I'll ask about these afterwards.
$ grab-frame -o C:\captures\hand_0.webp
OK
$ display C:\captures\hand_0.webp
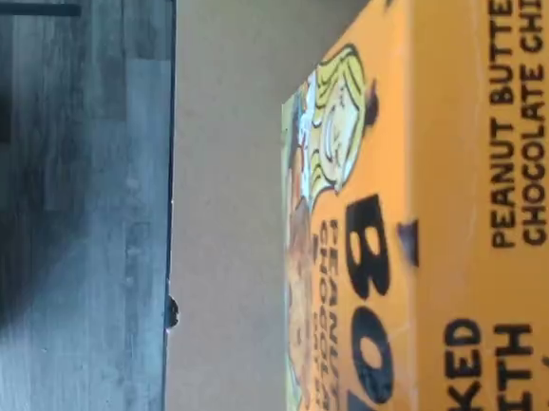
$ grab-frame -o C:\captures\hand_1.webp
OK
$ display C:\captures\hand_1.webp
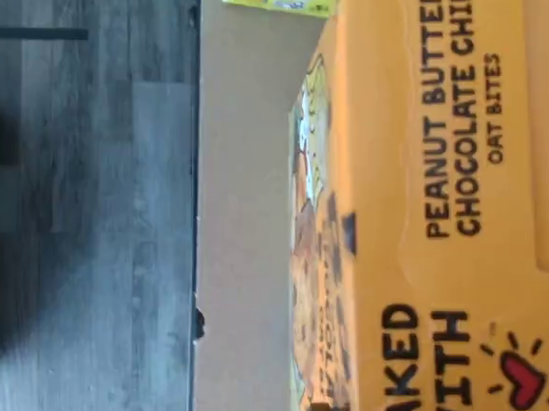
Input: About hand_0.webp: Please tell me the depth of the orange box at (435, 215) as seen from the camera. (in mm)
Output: about 96 millimetres
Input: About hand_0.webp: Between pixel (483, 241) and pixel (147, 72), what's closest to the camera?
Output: pixel (483, 241)
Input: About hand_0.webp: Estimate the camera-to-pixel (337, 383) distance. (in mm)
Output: about 138 millimetres
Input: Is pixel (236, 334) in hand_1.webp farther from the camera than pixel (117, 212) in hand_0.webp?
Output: no
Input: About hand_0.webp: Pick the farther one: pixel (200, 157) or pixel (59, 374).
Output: pixel (59, 374)
